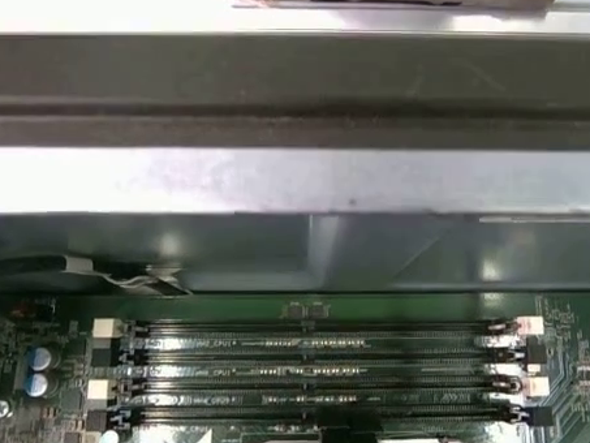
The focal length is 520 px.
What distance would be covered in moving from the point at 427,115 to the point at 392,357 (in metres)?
0.154

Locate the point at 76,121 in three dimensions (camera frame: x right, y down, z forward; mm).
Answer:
(-22, -10, 54)

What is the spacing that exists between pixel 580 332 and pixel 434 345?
0.058 metres

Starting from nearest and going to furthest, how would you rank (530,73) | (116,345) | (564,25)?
(530,73) < (116,345) < (564,25)

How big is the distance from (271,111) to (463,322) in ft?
0.533

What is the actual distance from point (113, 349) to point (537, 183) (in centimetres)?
16.3

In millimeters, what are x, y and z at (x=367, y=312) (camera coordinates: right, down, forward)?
(28, 35, 196)

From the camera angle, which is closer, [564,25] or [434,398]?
[434,398]

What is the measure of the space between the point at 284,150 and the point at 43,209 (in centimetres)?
2.5

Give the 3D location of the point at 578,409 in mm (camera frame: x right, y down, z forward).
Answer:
(107, 71, 187)

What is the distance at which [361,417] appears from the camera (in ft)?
0.612

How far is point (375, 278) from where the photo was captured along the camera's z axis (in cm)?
17.0

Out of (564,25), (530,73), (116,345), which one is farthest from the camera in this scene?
(564,25)

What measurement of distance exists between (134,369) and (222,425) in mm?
38

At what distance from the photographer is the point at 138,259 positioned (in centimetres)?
16.1

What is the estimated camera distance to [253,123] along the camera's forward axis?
0.053 meters

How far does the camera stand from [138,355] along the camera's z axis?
0.189 meters

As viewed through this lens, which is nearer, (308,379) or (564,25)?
(308,379)

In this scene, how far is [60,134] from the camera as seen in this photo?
2.10 inches

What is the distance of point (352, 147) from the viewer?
5.2cm

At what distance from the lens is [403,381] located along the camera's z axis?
189 mm

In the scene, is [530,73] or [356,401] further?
[356,401]

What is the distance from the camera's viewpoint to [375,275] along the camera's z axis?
0.167 metres
